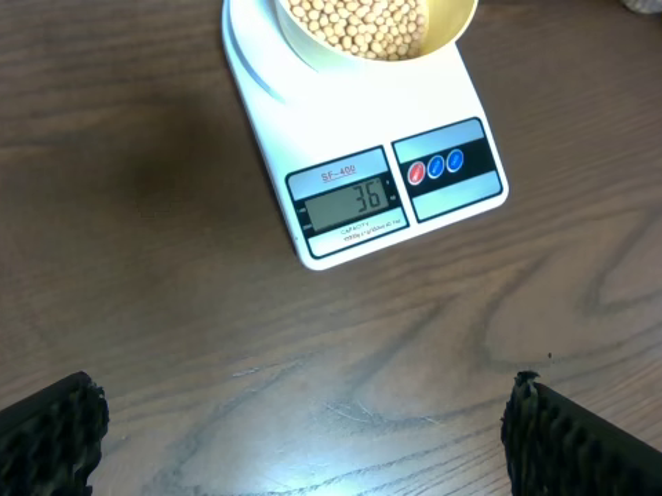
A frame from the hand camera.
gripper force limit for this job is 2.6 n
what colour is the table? dark brown
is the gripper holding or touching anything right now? no, the fingers are open and there's nothing between them.
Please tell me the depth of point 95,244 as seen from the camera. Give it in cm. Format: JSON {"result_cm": 26.3}
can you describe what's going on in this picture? a white digital kitchen scale sits on a dark wooden table with a container of round, pale beans on top of it. two black, ridged gripper fingers show at the bottom corners. part of another object just peeks in at the top right corner.
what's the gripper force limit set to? 2.6 n
